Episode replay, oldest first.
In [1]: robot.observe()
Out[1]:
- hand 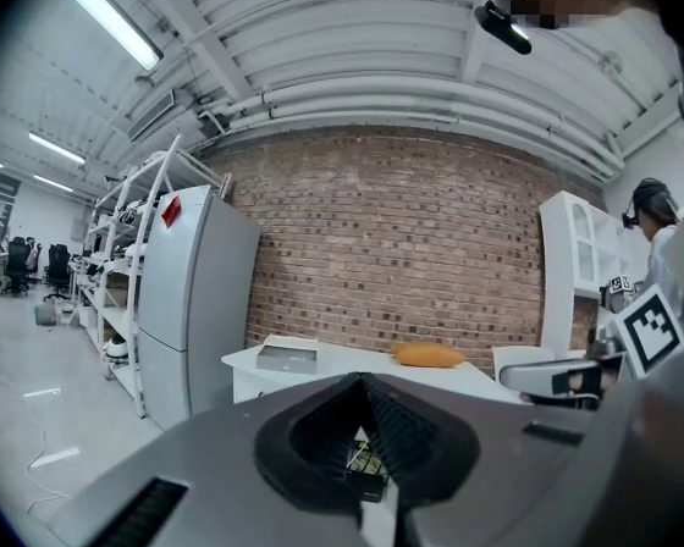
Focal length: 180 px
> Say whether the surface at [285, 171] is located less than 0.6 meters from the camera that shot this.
No.
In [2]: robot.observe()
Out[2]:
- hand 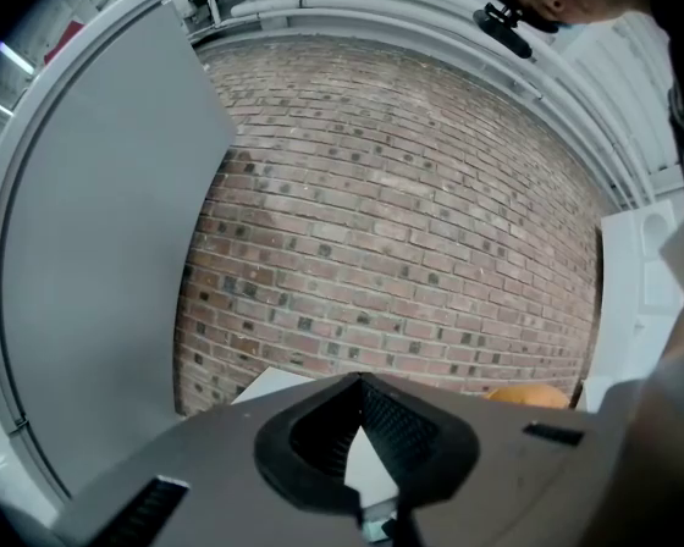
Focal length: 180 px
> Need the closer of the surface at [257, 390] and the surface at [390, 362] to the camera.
The surface at [257, 390].
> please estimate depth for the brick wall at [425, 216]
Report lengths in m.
0.57 meters.
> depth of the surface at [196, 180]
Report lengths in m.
0.44 meters.
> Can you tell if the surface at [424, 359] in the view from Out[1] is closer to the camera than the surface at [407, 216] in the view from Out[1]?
Yes.
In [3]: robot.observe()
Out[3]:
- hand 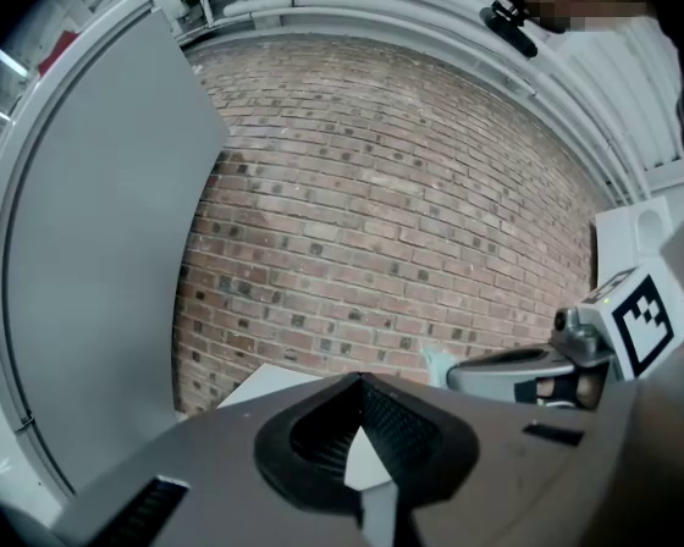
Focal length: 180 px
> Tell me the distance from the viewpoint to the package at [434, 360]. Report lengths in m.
0.15 meters.
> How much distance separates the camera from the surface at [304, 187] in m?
0.58 meters.
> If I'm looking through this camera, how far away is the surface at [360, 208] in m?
0.58 meters.
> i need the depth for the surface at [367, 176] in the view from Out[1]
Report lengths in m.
1.27 meters.
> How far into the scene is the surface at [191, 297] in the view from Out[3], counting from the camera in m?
0.55 meters.
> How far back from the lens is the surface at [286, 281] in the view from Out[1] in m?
1.28 meters.
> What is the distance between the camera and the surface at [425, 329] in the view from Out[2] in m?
0.54 meters.
